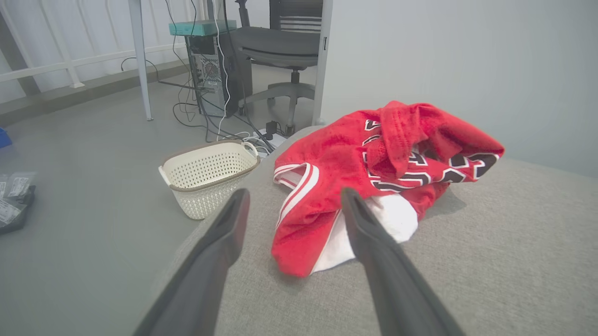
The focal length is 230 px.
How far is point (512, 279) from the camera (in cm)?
20.8
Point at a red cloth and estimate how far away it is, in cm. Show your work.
Pixel: (402, 148)
Opposite edges: (279, 219), (469, 124)
Size in pixels = sqrt((469 - 279)^2 + (219 - 124)^2) = 212 px
True size: about 20.6 cm
Distance from the camera = focal length * true size / size in pixels = 230 * 20.6 / 212 = 22.3 cm
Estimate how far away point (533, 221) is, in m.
0.266
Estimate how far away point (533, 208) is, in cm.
28.5
